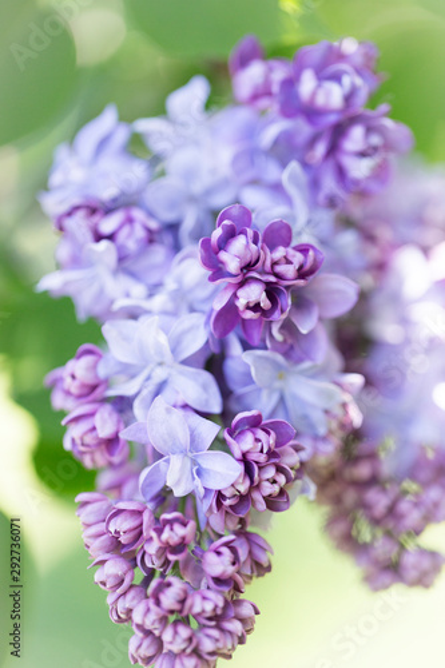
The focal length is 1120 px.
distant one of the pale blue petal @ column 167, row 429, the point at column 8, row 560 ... point at column 8, row 560
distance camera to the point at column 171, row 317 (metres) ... 0.245
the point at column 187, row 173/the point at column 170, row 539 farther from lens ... point at column 187, row 173
